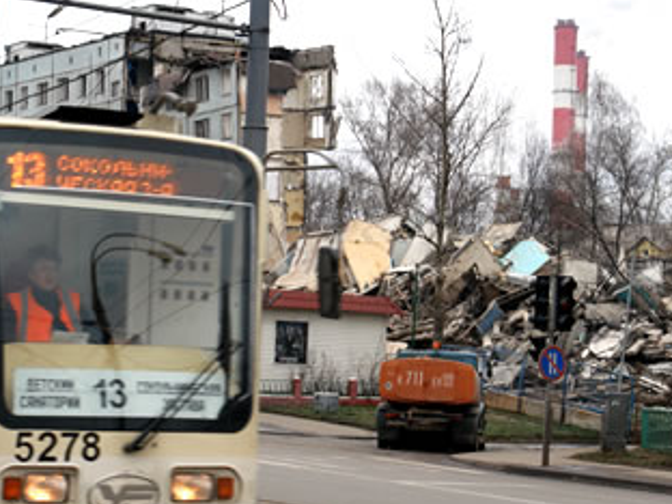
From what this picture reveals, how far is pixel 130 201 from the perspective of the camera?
7.75 metres

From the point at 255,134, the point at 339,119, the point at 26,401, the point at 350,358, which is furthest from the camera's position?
the point at 339,119

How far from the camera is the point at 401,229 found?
6528 cm

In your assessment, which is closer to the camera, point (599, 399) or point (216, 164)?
point (216, 164)

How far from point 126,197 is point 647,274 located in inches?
2155

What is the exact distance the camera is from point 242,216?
317 inches

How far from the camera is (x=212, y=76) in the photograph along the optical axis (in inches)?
2991

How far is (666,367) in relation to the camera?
45267 millimetres

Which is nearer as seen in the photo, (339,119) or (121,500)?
(121,500)

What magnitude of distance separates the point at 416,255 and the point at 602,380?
56.5 ft

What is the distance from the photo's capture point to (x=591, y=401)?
42.5 meters

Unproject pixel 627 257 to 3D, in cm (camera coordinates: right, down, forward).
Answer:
(1159, 21, 5984)

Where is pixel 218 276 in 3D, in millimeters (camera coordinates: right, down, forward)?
(-618, 130, 7910)

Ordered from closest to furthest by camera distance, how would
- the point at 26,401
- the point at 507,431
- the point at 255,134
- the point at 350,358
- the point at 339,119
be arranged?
the point at 26,401
the point at 255,134
the point at 507,431
the point at 350,358
the point at 339,119

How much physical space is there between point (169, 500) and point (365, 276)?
49.2m

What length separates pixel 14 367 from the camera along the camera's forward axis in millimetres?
7190

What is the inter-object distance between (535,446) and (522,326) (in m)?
17.5

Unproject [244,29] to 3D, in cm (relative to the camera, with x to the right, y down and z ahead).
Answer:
(-101, -247, 1661)

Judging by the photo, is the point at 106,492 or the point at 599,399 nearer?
the point at 106,492

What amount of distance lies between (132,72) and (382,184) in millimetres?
13458

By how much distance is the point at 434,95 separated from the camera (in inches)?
1804

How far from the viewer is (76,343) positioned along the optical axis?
736cm

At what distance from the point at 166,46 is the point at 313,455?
43420 millimetres
